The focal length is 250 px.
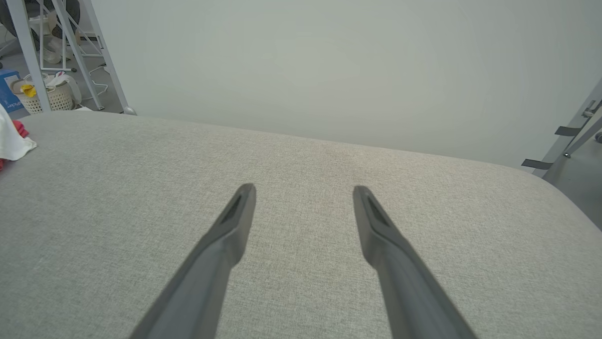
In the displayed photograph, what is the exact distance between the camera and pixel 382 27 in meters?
0.459

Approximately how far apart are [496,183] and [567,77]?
0.280 m

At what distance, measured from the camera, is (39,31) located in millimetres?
1545

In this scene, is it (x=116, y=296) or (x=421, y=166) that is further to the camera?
(x=421, y=166)

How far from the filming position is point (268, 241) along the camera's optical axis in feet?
0.791

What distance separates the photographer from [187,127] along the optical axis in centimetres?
42.9

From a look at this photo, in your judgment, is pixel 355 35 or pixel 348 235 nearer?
pixel 348 235

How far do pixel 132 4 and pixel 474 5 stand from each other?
2.326ft

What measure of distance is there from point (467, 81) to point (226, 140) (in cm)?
47.0

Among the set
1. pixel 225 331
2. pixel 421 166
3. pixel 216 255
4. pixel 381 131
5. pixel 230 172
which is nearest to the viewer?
pixel 216 255

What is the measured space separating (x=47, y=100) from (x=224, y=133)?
103.2 cm

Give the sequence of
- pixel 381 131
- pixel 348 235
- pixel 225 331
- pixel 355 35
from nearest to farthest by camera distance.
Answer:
pixel 225 331, pixel 348 235, pixel 355 35, pixel 381 131

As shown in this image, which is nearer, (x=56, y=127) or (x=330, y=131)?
(x=56, y=127)

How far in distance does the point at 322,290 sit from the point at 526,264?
0.220 m

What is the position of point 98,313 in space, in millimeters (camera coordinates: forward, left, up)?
(185, 160, -114)

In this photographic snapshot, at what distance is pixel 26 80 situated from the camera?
3.524 ft

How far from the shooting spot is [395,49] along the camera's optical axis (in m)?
0.477

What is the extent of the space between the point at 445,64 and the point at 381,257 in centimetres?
52.0

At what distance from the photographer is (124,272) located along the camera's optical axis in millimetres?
209

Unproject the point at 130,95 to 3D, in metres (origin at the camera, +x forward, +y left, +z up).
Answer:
(0.708, 0.507, 0.219)

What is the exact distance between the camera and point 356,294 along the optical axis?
213 millimetres

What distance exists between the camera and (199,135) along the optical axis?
40.2 centimetres

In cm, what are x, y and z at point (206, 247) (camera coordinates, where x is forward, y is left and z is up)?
(7.4, 2.9, -2.4)
